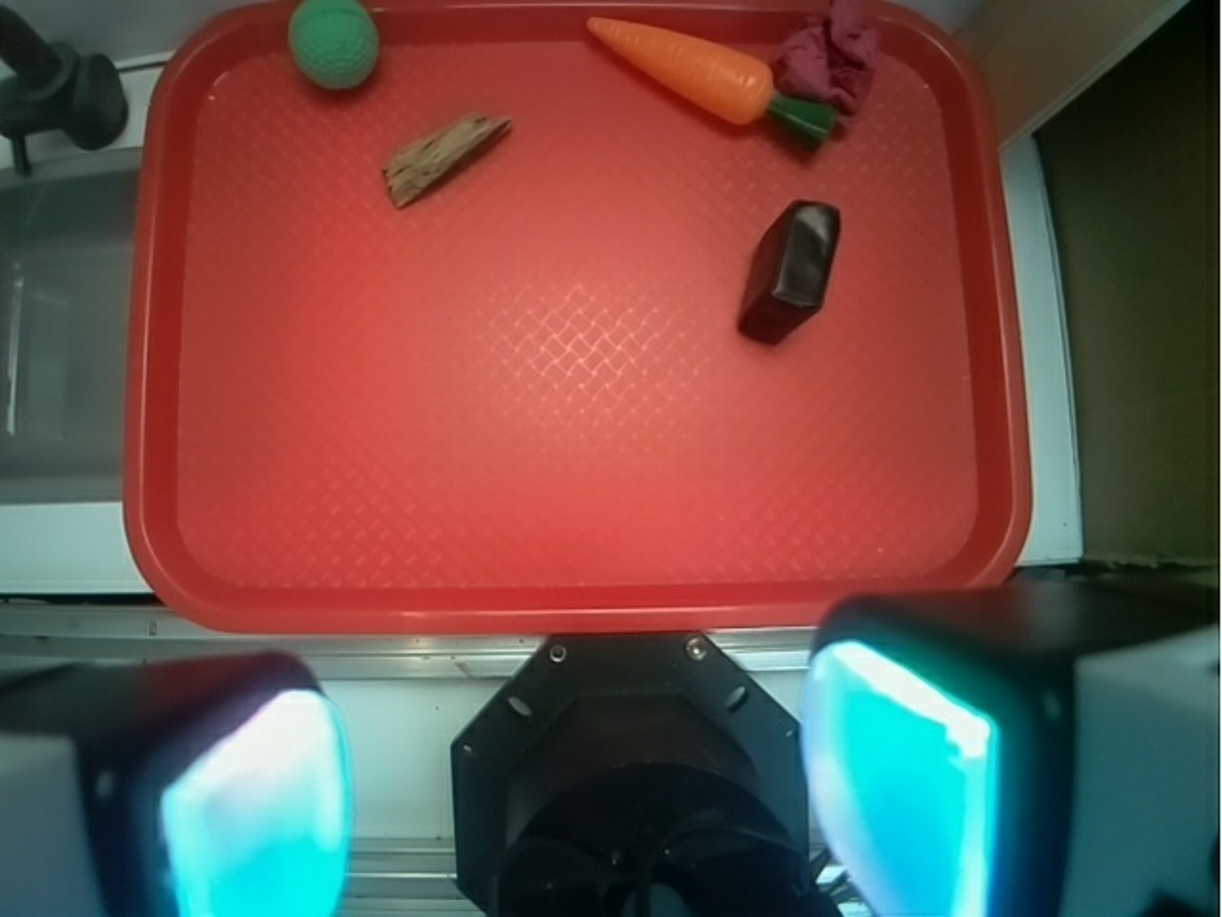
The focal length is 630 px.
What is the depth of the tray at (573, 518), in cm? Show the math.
Physical size ≈ 39.3 cm
Edge pixels: (132, 317), (1014, 317)
Apparent size = 1014 - 132 = 882 px
Depth = focal length × physical size / apparent size = 630 × 39.3 / 882 = 28.1 cm
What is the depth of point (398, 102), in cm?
28.7
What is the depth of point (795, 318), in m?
0.256
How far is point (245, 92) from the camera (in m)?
0.285
